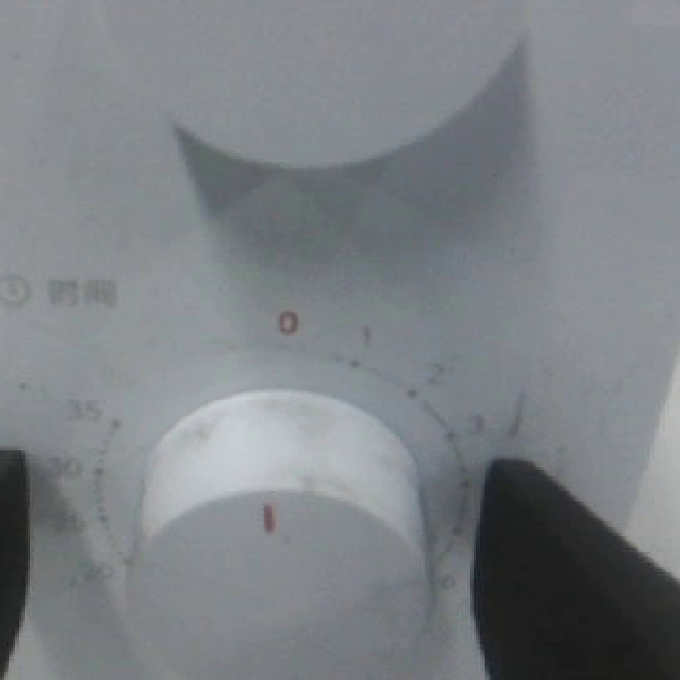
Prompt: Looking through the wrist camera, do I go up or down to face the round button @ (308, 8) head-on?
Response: Up.

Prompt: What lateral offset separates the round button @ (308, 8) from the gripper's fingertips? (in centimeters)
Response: 0.3cm right, more or less.

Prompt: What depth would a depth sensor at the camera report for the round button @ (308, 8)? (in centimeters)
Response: That's 7.8cm.

